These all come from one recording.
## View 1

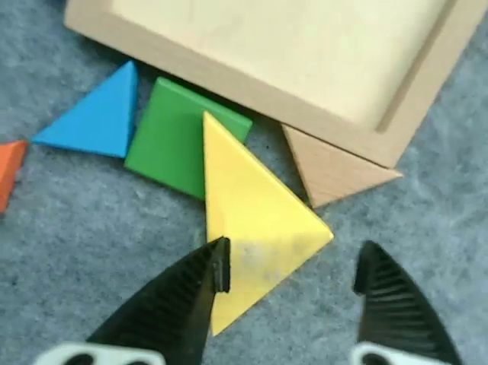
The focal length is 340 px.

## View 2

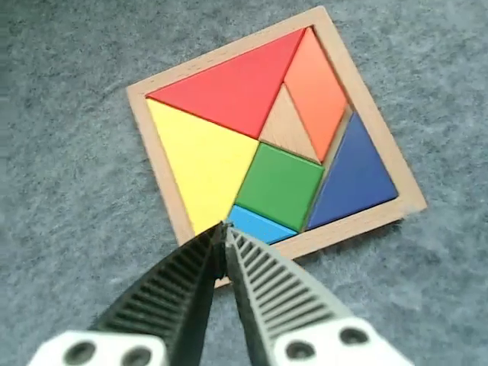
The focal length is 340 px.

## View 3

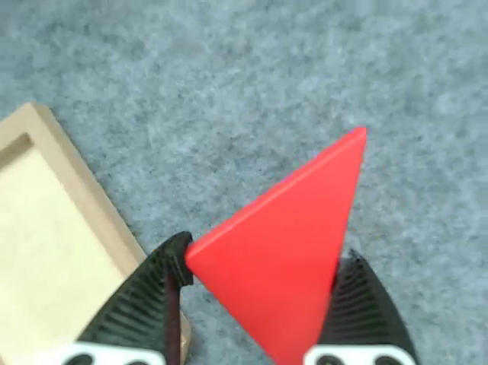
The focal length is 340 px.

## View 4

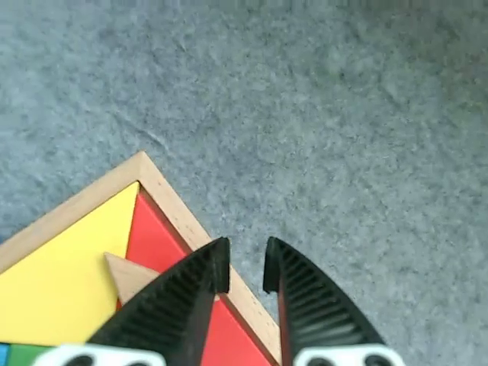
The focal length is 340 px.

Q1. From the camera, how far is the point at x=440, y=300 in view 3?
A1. Somewhere near 5.2 inches.

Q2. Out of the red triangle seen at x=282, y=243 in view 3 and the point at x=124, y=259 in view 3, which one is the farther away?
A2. That would be the point at x=124, y=259 in view 3.

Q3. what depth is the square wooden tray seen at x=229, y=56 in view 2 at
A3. Approximately 7.6 inches.

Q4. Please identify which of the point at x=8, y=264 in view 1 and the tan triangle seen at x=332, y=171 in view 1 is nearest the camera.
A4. The tan triangle seen at x=332, y=171 in view 1 is closer to the camera.

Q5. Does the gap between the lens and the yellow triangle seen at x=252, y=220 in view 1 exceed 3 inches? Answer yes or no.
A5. yes

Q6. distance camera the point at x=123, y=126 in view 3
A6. Close to 5.7 inches.

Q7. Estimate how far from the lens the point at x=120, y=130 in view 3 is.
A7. I'd estimate 5.7 inches.

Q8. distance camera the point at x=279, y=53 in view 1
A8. Its depth is about 4.6 inches.

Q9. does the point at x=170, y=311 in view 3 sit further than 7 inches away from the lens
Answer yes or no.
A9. no

